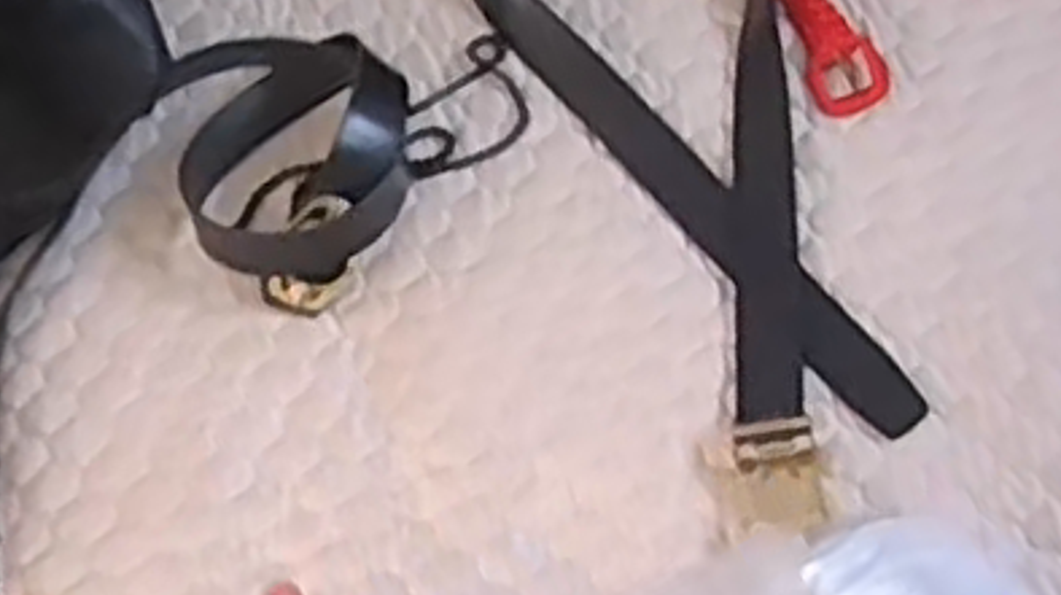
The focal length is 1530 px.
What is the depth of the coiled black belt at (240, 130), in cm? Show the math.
Edges: (284, 39), (286, 311)
Physical size ≈ 14.0 cm
Apparent size = √((286 - 284)² + (311 - 39)²) = 272 px
Depth = focal length · physical size / apparent size = 1530 · 14.0 / 272 = 78.8 cm
